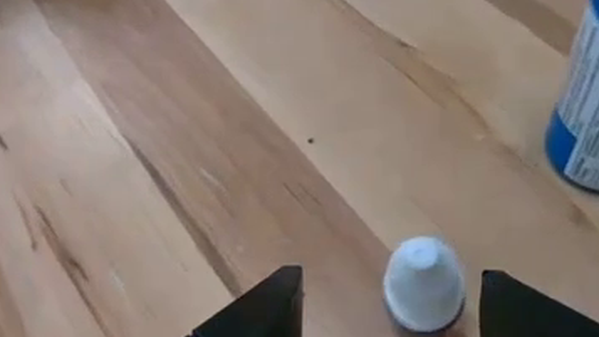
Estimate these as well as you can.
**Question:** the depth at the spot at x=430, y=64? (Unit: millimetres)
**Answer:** 186 millimetres

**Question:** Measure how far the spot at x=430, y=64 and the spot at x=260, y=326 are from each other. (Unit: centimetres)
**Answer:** 13.3 centimetres

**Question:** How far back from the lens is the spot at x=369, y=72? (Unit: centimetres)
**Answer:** 19.0 centimetres

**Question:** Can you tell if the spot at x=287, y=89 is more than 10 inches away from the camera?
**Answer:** no

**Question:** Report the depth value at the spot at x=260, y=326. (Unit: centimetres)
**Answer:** 7.7 centimetres

